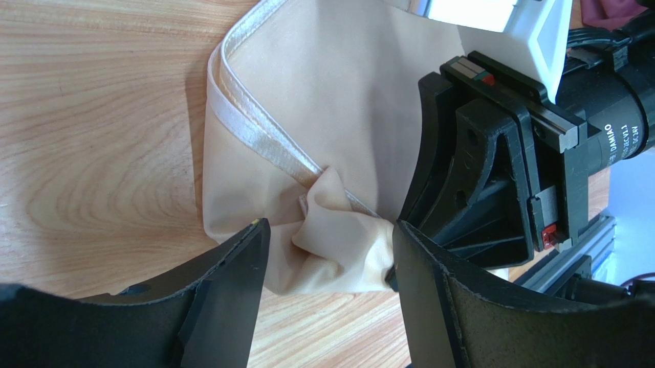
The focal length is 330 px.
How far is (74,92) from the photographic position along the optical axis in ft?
0.376

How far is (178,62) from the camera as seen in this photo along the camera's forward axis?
0.443 feet

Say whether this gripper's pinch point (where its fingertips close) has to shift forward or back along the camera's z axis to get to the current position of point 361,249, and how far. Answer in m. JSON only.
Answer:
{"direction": "forward", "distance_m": 0.029}

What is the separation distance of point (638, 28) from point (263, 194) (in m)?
0.185

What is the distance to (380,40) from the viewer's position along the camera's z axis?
8.13 inches

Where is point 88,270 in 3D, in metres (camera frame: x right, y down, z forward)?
(-0.090, 0.031, 0.122)

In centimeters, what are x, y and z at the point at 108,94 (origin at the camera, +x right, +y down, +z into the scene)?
(-8.2, -3.4, 12.1)

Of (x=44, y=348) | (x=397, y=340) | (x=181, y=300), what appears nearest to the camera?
(x=44, y=348)

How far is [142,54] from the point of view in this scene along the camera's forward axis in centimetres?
12.6

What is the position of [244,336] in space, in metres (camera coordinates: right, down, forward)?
(-0.029, 0.049, 0.108)

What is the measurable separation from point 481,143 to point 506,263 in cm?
8.1

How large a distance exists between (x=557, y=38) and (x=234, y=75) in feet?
0.412

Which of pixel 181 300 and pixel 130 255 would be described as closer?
pixel 181 300

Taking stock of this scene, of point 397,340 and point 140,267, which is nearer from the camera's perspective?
point 140,267

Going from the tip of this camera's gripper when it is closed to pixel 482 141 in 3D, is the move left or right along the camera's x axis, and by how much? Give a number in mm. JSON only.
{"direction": "right", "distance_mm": 58}

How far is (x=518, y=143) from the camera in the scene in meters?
0.125

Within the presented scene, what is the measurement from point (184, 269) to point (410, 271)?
2.83 inches

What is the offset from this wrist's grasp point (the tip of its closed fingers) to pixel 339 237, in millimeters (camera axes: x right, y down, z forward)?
(4, 7, 25)

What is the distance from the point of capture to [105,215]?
124mm

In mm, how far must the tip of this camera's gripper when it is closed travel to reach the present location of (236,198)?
46

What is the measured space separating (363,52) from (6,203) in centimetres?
17.7

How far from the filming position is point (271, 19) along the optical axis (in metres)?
0.159

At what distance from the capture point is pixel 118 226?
4.99 inches

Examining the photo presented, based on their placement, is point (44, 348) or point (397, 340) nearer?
point (44, 348)

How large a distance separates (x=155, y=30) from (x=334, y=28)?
0.093 m

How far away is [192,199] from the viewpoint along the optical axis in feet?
0.472

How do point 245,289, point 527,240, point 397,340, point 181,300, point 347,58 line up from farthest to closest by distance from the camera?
point 397,340
point 347,58
point 527,240
point 245,289
point 181,300
